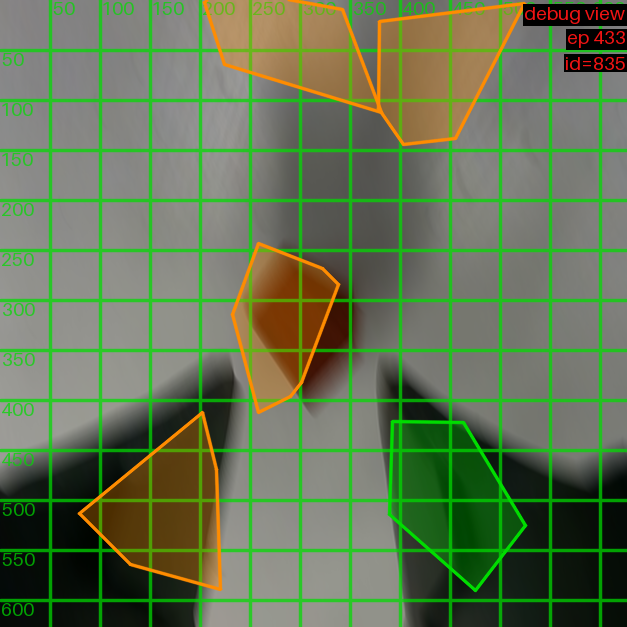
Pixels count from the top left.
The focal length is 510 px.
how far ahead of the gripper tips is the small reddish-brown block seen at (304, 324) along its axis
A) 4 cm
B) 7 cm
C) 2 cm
C) 2 cm
